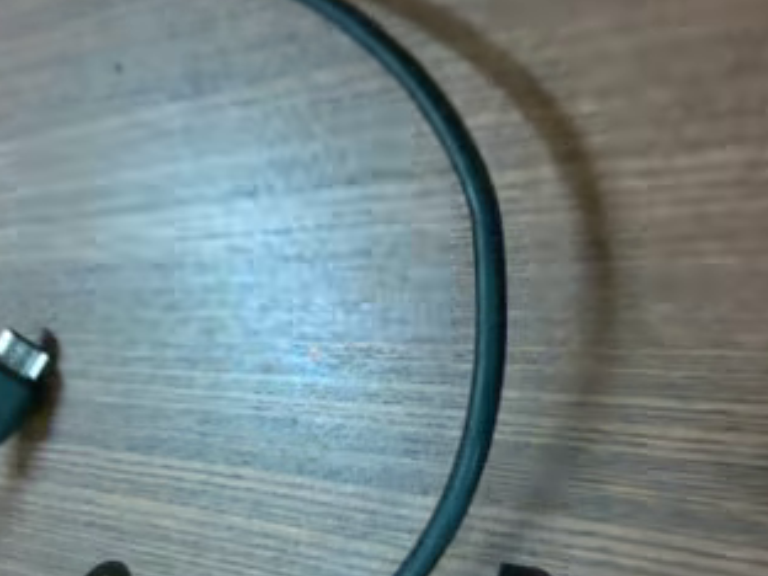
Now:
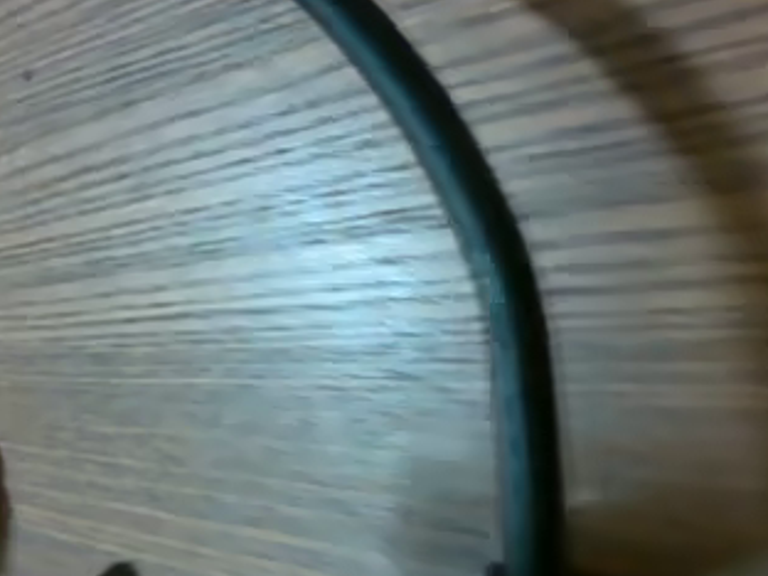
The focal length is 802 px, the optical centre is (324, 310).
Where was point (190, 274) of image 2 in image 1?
[235, 208]
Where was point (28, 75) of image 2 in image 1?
[118, 67]
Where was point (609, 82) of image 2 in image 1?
[506, 103]
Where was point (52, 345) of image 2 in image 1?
[116, 259]
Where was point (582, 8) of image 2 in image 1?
[494, 62]
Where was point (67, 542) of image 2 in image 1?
[109, 403]
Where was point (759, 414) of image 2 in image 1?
[570, 281]
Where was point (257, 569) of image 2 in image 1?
[266, 405]
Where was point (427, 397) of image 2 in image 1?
[391, 282]
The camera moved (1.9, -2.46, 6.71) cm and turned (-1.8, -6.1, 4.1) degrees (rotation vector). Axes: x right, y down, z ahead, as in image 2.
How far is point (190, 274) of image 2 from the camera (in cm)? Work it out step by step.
In image 1: (235, 208)
Lens distortion: small
Corrected for the turn = (235, 208) rotated by (1.8, 6.1, -4.1) degrees = (313, 187)
Disparity in x = 313 - 190 = 123 px
Pixels from centre = 313 - 324 = -11 px
Depth = (focal length × move right - pixels from centre × move ahead) / disparity = (802 × 1.9 - (-11) × 6.71) / 123 = (1523.8 - (-73.81)) / 123 = 1597.61 / 123 = 13.0 cm
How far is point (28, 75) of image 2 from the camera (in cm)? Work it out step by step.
In image 1: (118, 67)
Lens distortion: small
Corrected for the turn = (118, 67) rotated by (1.8, 6.1, -4.1) degrees = (188, 57)
Disparity in x = 188 - 28 = 160 px
Pixels from centre = 188 - 324 = -136 px
Depth = (focal length × move right - pixels from centre × move ahead) / disparity = (802 × 1.9 - (-136) × 6.71) / 160 = (1523.8 - (-912.56)) / 160 = 2436.36 / 160 = 15.2 cm
